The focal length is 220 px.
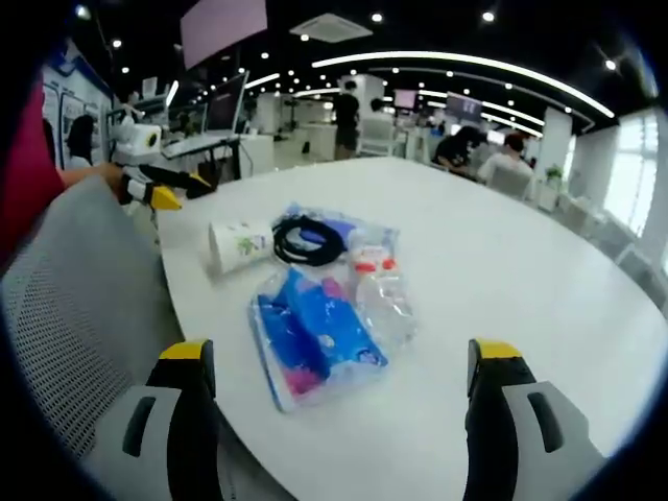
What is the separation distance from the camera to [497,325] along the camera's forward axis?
0.729 ft

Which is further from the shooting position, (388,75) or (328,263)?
(388,75)

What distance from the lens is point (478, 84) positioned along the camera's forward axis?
128.46 inches

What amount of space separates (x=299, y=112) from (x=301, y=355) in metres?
5.497

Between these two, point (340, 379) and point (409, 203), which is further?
point (409, 203)

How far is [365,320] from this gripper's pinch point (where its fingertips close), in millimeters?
102

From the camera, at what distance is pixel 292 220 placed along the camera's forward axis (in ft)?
1.230

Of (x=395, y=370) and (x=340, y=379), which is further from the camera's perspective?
(x=395, y=370)

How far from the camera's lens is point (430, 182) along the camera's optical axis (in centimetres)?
79.4

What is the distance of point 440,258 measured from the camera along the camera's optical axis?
0.347 meters

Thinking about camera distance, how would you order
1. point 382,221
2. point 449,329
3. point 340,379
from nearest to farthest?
1. point 340,379
2. point 449,329
3. point 382,221

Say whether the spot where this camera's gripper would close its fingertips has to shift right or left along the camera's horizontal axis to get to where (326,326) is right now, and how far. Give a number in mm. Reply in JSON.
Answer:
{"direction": "left", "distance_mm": 23}

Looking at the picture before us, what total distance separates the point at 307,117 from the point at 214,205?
504.6 centimetres

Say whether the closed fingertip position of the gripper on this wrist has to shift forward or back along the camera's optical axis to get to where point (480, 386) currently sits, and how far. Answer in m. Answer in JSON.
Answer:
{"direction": "back", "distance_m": 0.068}

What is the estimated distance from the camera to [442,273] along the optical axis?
0.311m

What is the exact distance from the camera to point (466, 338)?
20.9 centimetres

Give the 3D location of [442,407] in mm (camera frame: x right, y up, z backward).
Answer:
(93, -144, -144)

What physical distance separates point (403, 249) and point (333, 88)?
5526mm

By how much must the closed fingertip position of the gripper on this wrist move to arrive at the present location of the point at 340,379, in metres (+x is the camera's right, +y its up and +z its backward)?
(-0.010, -0.055, -0.033)

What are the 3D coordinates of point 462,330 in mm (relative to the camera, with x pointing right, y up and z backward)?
(148, -100, -221)

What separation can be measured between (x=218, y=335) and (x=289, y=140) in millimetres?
5323

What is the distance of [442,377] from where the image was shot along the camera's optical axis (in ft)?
0.562

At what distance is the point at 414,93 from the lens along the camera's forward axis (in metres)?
2.702

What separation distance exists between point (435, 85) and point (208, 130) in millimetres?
5361

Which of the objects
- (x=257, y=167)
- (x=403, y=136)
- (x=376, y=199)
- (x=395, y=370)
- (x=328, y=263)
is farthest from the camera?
(x=403, y=136)

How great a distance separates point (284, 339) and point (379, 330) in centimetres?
9.7

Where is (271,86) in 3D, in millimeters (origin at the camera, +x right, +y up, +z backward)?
(-1607, 3869, -4130)
